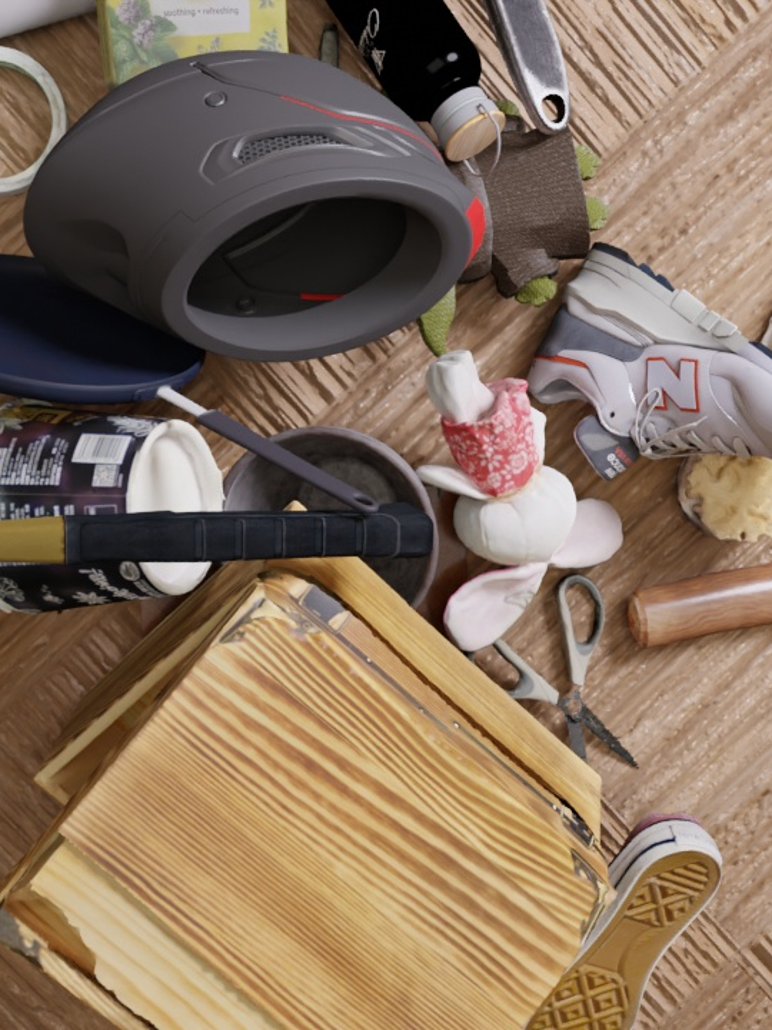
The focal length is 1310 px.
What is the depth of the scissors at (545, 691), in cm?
93.1
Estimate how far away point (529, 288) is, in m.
0.83
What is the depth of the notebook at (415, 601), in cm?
91.0
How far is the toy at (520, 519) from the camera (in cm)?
86.6
